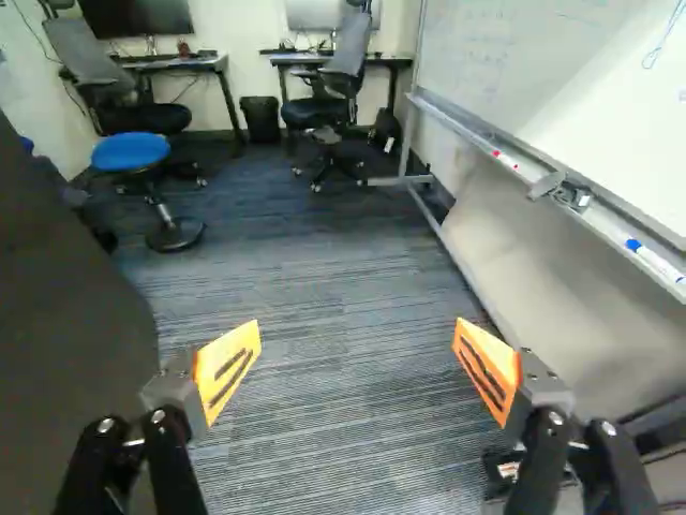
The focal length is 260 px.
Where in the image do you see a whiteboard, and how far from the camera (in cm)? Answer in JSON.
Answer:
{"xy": [557, 97], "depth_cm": 69.9}

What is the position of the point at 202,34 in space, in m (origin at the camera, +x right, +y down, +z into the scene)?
(-1.350, -2.094, 2.229)

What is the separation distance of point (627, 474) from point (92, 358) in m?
0.96

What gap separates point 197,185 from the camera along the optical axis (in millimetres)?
2063

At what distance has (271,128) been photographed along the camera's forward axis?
8.794 feet

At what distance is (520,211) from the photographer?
1055mm

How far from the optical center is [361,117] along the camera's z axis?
2949 millimetres

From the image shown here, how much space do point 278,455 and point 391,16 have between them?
3.49 metres

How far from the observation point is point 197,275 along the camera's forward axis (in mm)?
1355

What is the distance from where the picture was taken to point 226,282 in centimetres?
132.4

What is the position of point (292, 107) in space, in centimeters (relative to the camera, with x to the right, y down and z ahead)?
(-42.7, -113.2, 178.9)

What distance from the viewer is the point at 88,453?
0.284 feet

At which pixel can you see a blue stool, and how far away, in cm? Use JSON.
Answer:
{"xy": [132, 153], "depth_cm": 113.0}

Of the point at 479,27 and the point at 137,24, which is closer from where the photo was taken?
the point at 479,27

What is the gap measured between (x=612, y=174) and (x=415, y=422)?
2.979 feet

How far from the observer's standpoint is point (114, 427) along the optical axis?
0.10m

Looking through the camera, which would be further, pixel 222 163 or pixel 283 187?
pixel 222 163

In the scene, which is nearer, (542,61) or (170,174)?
(542,61)

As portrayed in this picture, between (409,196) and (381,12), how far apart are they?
1.87m
